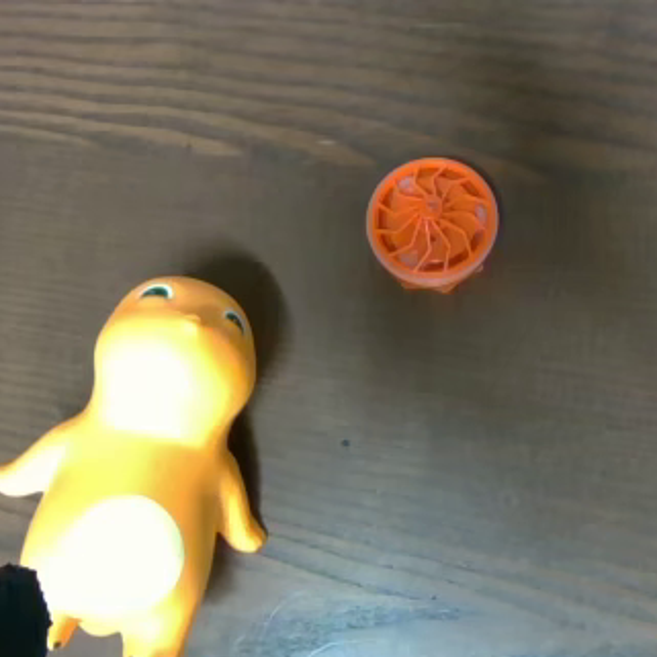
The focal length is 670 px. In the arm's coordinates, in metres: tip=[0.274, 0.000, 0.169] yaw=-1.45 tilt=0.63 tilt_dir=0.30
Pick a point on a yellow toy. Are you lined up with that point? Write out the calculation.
Yellow toy: at (132, 467)
Spot straight below the gripper: (401, 522)
Gap right in the image ≈ -0.089 m
Gap up in the image ≈ 0.021 m
Image right, in the arm's axes = (cos(yaw), sin(yaw)) = (cos(-1.45), sin(-1.45)) = (0.121, -0.993)
Image up, in the arm's axes = (-sin(yaw), cos(yaw)) = (0.993, 0.121)
Move = gap right × image right + gap up × image up = -0.089 × (0.121, -0.993) + 0.021 × (0.993, 0.121) = (0.010, 0.091) m
New position = tip + move = (0.274, 0.000) + (0.010, 0.091) = (0.284, 0.091) m
Distance to move = √(0.010² + 0.091²) = 0.092 m
Lined up (within 0.02 m)? 0.092 ≥ 0.02, so no
